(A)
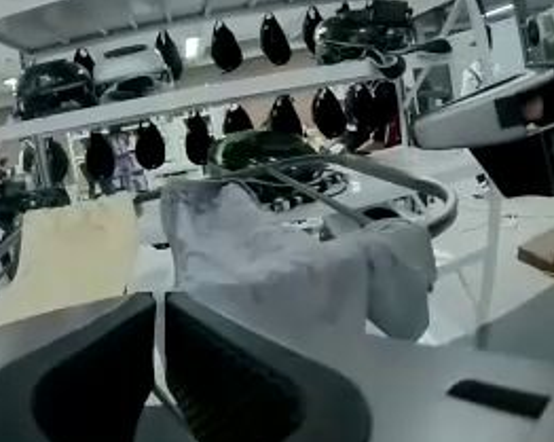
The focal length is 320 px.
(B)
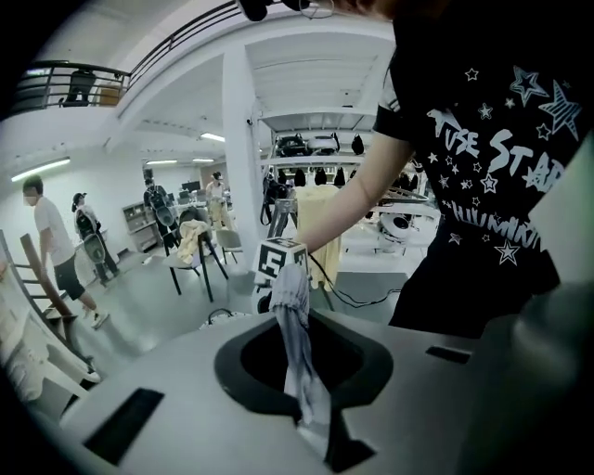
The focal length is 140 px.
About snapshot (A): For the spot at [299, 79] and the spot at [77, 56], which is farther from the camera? spot at [77, 56]
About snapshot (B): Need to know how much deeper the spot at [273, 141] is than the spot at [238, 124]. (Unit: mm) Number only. 608
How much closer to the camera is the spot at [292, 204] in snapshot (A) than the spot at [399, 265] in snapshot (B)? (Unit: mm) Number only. 635
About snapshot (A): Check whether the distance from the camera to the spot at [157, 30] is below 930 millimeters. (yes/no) No
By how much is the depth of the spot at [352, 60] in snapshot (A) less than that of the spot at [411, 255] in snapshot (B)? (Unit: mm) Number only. 719
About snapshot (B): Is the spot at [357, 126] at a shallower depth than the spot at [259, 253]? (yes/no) No
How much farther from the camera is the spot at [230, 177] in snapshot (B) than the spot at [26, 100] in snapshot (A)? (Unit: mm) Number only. 391
